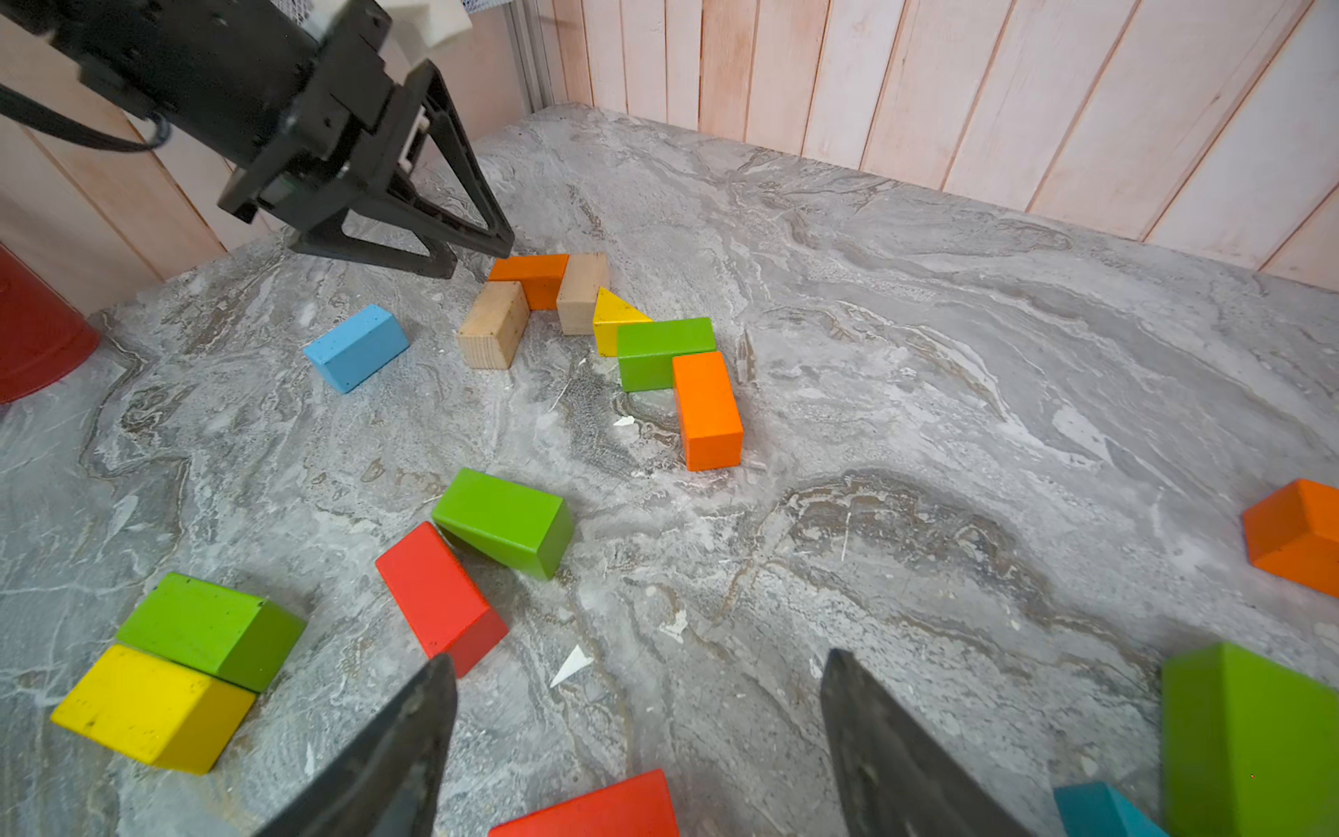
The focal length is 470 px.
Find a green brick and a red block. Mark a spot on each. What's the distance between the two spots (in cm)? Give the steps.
Green brick: pixel (230, 635), depth ≈ 19.9 cm
Red block: pixel (453, 620), depth ≈ 19.6 cm
Gap in the image plane ≈ 9.7 cm
Depth gap = 19.9 - 19.6 = 0.3 cm
Straight-line distance = √(gap in the image plane² + depth gap²) = √(9.7² + 0.3²) = 9.7 cm
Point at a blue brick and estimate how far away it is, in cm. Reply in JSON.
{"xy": [365, 341], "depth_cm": 32.7}
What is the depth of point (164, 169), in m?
0.470
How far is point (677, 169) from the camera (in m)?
0.518
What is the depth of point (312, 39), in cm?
17.0
